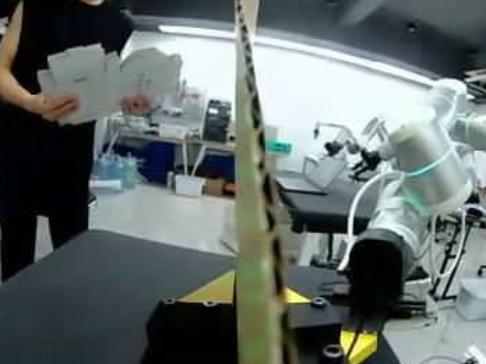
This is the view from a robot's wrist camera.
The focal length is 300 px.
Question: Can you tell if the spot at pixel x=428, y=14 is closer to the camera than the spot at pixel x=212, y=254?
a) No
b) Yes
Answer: a) No

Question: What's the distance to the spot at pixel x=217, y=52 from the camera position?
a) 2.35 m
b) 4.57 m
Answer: b) 4.57 m

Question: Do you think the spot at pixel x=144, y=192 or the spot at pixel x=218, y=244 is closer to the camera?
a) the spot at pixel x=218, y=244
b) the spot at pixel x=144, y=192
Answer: a) the spot at pixel x=218, y=244

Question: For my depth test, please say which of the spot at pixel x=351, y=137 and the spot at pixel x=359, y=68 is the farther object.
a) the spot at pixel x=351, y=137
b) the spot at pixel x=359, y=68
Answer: b) the spot at pixel x=359, y=68

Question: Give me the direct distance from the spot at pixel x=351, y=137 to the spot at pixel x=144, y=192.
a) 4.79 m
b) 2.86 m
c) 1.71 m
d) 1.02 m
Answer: b) 2.86 m

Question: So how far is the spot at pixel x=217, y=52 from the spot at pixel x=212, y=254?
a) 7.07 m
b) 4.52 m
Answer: b) 4.52 m

